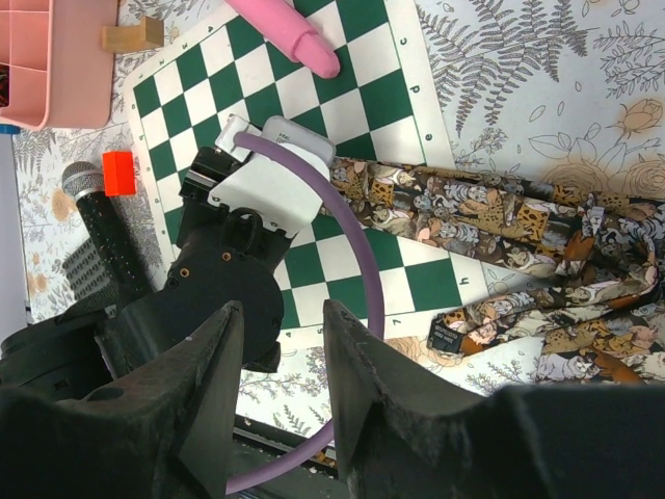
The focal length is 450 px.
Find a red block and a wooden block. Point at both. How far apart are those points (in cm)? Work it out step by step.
Red block: at (120, 181), depth ≈ 51.6 cm
Wooden block: at (123, 38), depth ≈ 49.2 cm
Difference in the image plane ≈ 15.4 cm
Depth difference = 51.6 - 49.2 = 2.4 cm
Straight-line distance = √(difference in the image plane² + depth difference²) = √(15.4² + 2.4²) = 15.6 cm
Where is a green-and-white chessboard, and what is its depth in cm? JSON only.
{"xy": [220, 75], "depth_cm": 43.8}
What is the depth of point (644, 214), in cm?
26.3
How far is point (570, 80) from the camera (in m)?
0.282
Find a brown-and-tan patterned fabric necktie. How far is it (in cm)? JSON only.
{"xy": [624, 250], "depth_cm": 26.6}
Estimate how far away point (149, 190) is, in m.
0.519
